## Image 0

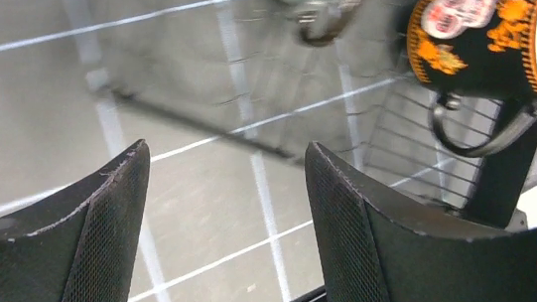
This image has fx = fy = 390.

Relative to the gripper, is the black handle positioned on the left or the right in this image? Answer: right
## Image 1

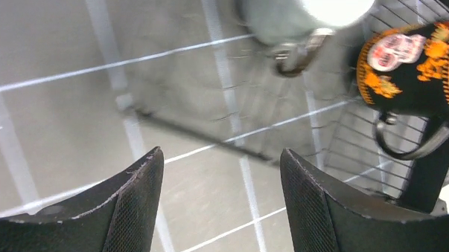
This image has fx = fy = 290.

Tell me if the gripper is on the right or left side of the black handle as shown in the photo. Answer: left
